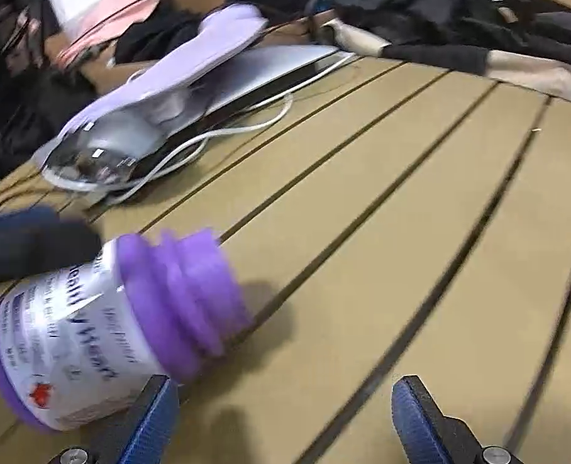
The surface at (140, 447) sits 7.5 centimetres from the camera.
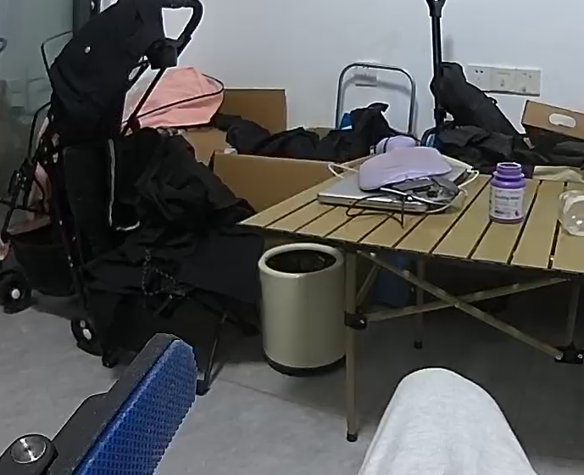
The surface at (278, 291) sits 122.6 centimetres from the camera.
